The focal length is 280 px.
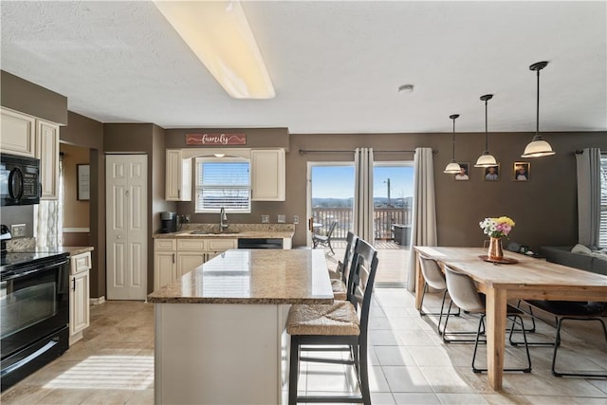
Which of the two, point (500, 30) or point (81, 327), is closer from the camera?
point (500, 30)

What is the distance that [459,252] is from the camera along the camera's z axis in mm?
3336

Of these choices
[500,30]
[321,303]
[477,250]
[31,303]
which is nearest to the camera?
[321,303]

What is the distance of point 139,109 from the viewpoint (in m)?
3.27

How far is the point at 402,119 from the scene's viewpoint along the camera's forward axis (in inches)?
144

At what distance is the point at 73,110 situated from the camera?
10.8 ft

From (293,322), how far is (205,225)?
3.11 metres

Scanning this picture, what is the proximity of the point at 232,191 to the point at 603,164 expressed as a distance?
5.78 m

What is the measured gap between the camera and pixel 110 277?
12.5ft

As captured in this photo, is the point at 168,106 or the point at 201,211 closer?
the point at 168,106

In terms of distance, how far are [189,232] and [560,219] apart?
561cm

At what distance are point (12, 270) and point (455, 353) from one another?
3679mm

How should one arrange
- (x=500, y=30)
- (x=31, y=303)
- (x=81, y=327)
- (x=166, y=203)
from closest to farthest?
(x=500, y=30) → (x=31, y=303) → (x=81, y=327) → (x=166, y=203)

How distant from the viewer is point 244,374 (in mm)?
1412

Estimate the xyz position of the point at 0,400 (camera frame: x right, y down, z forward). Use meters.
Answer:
(-2.11, 1.38, 1.94)

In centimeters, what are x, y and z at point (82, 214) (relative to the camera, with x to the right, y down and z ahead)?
(-334, 19, 420)

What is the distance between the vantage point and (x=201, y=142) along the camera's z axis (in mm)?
4121

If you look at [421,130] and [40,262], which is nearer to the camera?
[40,262]

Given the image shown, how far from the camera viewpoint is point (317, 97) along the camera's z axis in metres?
2.86

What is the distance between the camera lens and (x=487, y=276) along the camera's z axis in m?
2.27

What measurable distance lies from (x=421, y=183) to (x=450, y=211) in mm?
660

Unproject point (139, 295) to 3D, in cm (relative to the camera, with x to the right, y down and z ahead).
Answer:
(-224, 127, 381)

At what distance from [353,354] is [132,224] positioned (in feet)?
10.8
